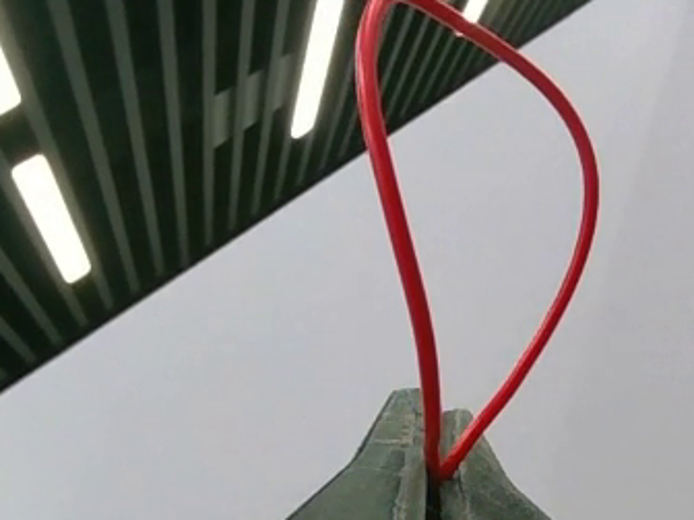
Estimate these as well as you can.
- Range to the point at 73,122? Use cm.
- 268.2 centimeters
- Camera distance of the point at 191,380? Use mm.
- 752 millimeters
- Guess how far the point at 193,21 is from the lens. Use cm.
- 266.4 centimeters
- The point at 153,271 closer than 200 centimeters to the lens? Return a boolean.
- False
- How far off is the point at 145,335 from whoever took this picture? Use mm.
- 759 millimeters
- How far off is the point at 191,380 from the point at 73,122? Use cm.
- 209.5 centimeters
